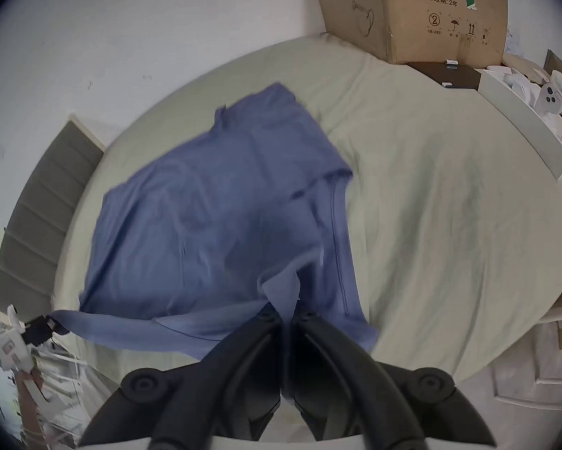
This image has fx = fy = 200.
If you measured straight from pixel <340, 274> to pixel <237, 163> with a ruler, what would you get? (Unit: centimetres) 22.5 centimetres
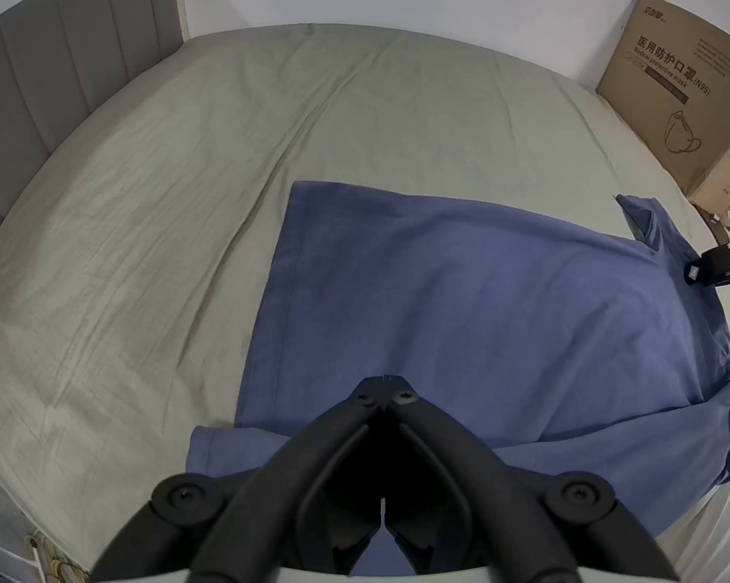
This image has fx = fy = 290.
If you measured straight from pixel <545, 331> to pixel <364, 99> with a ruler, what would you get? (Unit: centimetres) 37.5 centimetres
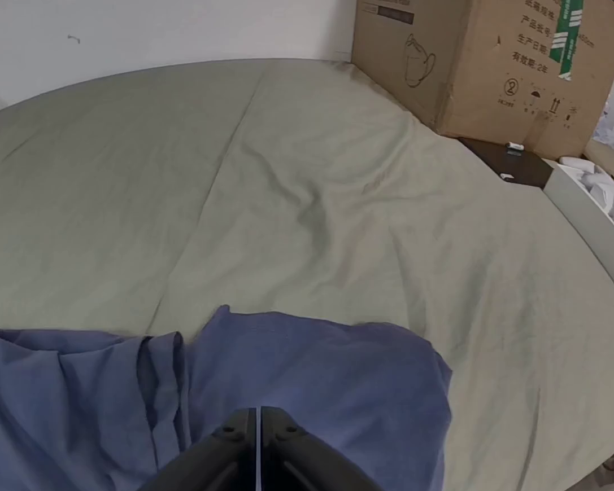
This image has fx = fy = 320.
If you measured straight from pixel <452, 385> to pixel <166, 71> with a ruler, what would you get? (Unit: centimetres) 100.9 centimetres
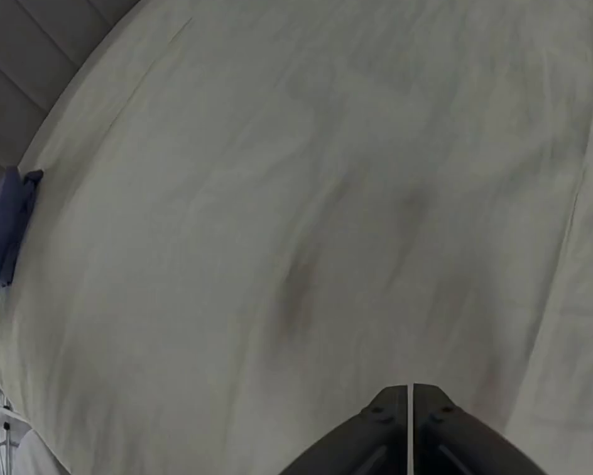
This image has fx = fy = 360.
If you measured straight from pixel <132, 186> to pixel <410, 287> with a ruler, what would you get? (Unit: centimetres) 26.4 centimetres
